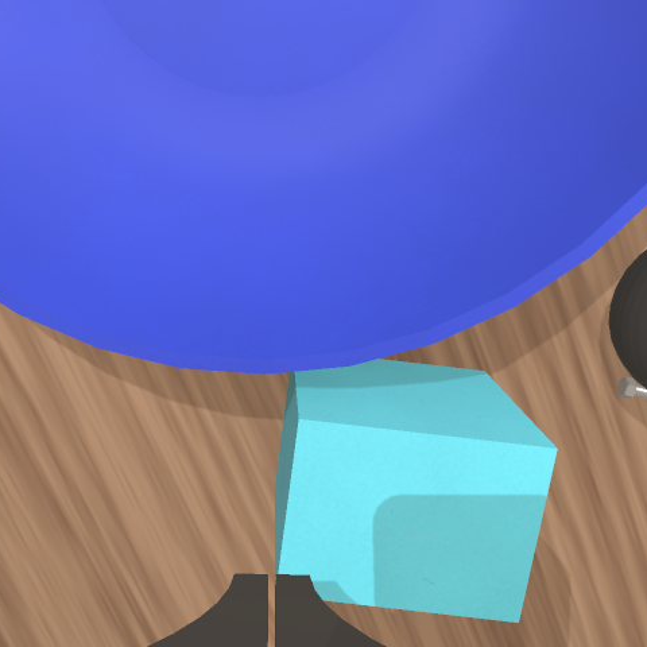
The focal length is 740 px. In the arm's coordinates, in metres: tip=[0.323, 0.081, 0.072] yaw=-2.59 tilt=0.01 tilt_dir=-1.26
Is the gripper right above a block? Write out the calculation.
Block: at (410, 488)
Spot straight below the gripper: (272, 430)
Error right in the image ≈ 0.026 m
Error up in the image ≈ 0.008 m (measured in the arm's xy plane; from this camera angle, the point appears below the landing spot)
Image right, in the arm's axes = (cos(yaw), sin(yaw)) = (cos(-2.59), sin(-2.59)) = (-0.852, -0.524)
Image up, in the arm's axes = (-sin(yaw), cos(yaw)) = (0.524, -0.852)
Move = error right * image right + error up * image up = 0.026 * (-0.852, -0.524) + 0.008 * (0.524, -0.852) = (-0.018, -0.020) m
Goal = tip + move = (0.323, 0.081) + (-0.018, -0.020) = (0.305, 0.061) m
Length of the move = sqrt((-0.018)^2 + (-0.020)^2) = 0.027 m
Lined up (within 0.02 m)? 0.027 >= 0.02, so no
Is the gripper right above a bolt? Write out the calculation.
Bolt: at (635, 390)
Spot straight below the gripper: (272, 430)
Error right in the image ≈ 0.088 m
Error up in the image ≈ 0.014 m
Image right, in the arm's axes = (cos(yaw), sin(yaw)) = (cos(-2.59), sin(-2.59)) = (-0.852, -0.524)
Image up, in the arm's axes = (-sin(yaw), cos(yaw)) = (0.524, -0.852)
Move = error right * image right + error up * image up = 0.088 * (-0.852, -0.524) + 0.014 * (0.524, -0.852) = (-0.068, -0.058) m
Goal = tip + move = (0.323, 0.081) + (-0.068, -0.058) = (0.255, 0.023) m
Length of the move = sqrt((-0.068)^2 + (-0.058)^2) = 0.089 m
Lined up (within 0.02 m)? 0.089 >= 0.02, so no
